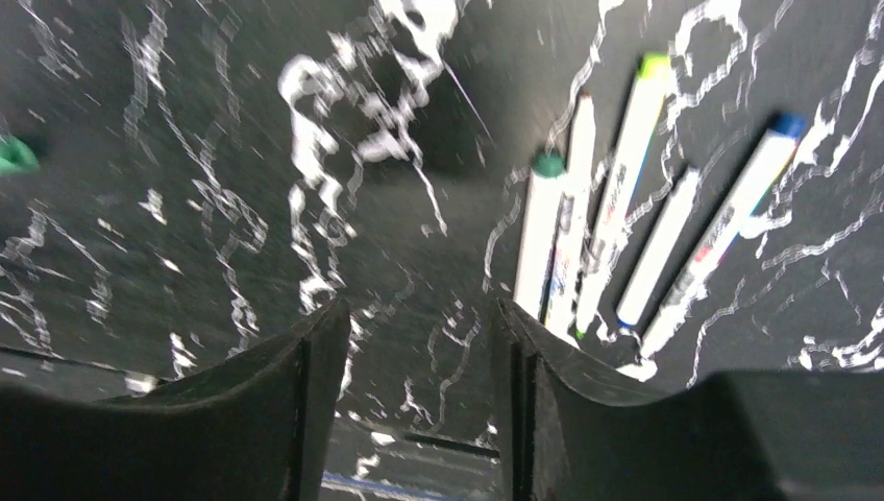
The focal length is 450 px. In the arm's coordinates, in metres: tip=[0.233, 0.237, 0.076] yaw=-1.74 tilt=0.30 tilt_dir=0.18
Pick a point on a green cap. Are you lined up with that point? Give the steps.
Green cap: pixel (17, 156)
Where the gripper would land: (436, 214)
Offset right in the image: about -0.180 m
Offset up in the image: about 0.024 m
Image right, in the arm's axes = (cos(yaw), sin(yaw)) = (cos(-1.74), sin(-1.74)) = (-0.168, -0.986)
Image up, in the arm's axes = (-sin(yaw), cos(yaw)) = (0.986, -0.168)
Move = offset right * image right + offset up * image up = -0.180 * (-0.168, -0.986) + 0.024 * (0.986, -0.168) = (0.054, 0.173) m
New position = tip + move = (0.233, 0.237) + (0.054, 0.173) = (0.287, 0.410) m
Length of the move = sqrt(0.054^2 + 0.173^2) = 0.181 m
Lined up (within 0.02 m)? 0.181 >= 0.02, so no
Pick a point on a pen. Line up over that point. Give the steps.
Pen: pixel (778, 145)
Where the gripper would land: (436, 214)
Offset right in the image: about 0.128 m
Offset up in the image: about 0.040 m
Image right, in the arm's axes = (cos(yaw), sin(yaw)) = (cos(-1.74), sin(-1.74)) = (-0.168, -0.986)
Image up, in the arm's axes = (-sin(yaw), cos(yaw)) = (0.986, -0.168)
Move = offset right * image right + offset up * image up = 0.128 * (-0.168, -0.986) + 0.040 * (0.986, -0.168) = (0.018, -0.133) m
New position = tip + move = (0.233, 0.237) + (0.018, -0.133) = (0.251, 0.104) m
Length of the move = sqrt(0.018^2 + (-0.133)^2) = 0.134 m
Lined up to begin with (within 0.02 m)? 0.134 >= 0.02, so no
